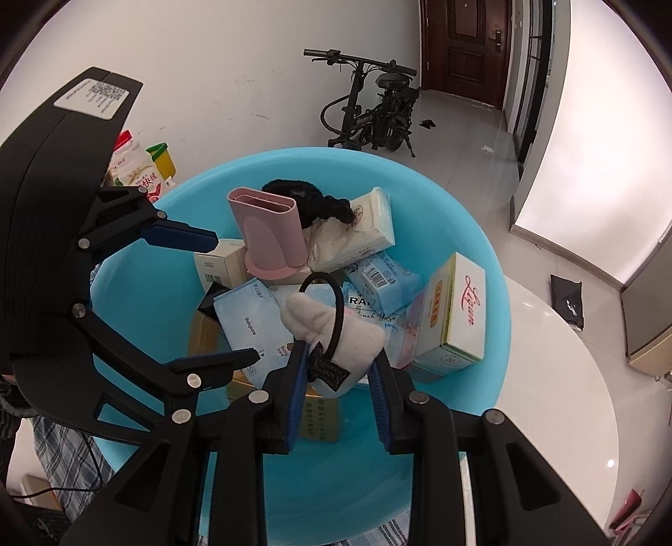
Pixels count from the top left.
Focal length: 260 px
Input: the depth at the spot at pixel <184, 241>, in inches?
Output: That's 5.9 inches.
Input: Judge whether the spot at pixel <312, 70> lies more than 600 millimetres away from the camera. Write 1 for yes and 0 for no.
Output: 1
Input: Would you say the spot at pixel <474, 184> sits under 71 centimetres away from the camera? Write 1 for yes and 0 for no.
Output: 0
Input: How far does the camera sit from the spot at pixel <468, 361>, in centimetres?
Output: Around 10.2 centimetres.
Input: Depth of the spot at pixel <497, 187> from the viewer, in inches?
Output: It's roughly 57.7 inches from the lens.
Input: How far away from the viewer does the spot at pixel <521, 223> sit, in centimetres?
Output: It's about 114.9 centimetres away.
